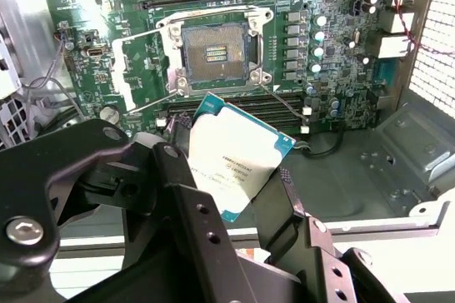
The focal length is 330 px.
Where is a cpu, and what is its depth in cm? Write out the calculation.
Position in the image: (238, 162)
Opposite edges: (189, 139), (266, 183)
Size in pixels = √((266 - 189)² + (183 - 139)²) = 89 px
True size ≈ 4.0 cm
Depth = focal length × true size / size in pixels = 330 × 4.0 / 89 = 14.8 cm
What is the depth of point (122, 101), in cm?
33.2
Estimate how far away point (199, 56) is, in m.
0.304
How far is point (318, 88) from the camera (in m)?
0.321
